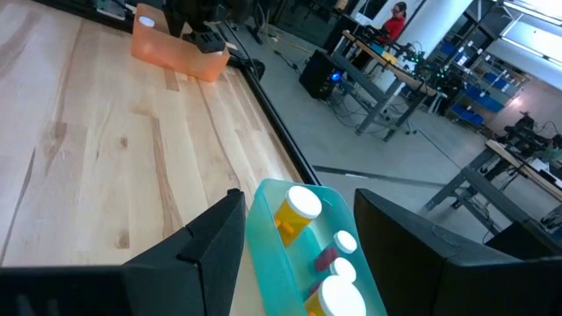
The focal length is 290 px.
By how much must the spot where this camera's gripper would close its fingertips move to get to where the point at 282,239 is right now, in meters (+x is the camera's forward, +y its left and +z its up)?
(0.248, 0.008, -0.086)

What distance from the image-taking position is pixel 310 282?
334 mm

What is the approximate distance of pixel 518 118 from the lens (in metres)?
4.633

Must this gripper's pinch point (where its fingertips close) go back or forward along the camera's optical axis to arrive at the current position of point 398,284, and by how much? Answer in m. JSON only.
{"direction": "back", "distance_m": 0.032}

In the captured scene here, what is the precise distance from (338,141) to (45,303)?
9.658ft

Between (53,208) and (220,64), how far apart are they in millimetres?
421

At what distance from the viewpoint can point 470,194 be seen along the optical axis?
2735 mm

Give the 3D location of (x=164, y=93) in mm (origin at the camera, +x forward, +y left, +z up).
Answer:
(491, 197, 106)

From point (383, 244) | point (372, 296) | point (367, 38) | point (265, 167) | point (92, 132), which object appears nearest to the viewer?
point (383, 244)

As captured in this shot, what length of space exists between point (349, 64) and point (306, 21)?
190.6 cm

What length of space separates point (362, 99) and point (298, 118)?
119.5 centimetres

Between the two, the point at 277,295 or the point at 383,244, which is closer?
the point at 383,244

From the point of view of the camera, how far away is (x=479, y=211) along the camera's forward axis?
8.592 feet

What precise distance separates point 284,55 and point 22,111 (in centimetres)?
434.1

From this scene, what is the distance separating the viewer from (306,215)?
33.3 centimetres

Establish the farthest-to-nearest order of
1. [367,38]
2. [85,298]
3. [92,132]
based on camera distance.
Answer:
[367,38]
[92,132]
[85,298]

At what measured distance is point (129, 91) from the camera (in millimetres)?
448

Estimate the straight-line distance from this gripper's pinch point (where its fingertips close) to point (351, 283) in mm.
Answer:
225

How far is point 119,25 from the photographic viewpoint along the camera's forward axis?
1.925ft

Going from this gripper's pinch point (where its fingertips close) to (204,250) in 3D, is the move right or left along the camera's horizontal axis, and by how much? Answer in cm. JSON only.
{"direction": "left", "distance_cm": 2.8}

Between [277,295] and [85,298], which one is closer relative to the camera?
[85,298]

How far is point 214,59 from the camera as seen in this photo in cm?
58.2

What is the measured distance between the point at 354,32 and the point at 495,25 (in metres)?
2.862

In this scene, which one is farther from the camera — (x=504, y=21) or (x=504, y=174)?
(x=504, y=21)

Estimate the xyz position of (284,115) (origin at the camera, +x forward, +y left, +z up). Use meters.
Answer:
(2.783, -0.040, 0.386)

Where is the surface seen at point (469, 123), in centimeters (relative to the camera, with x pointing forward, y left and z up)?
(510.0, -338.7, 57.3)

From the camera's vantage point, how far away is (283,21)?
15.985 ft
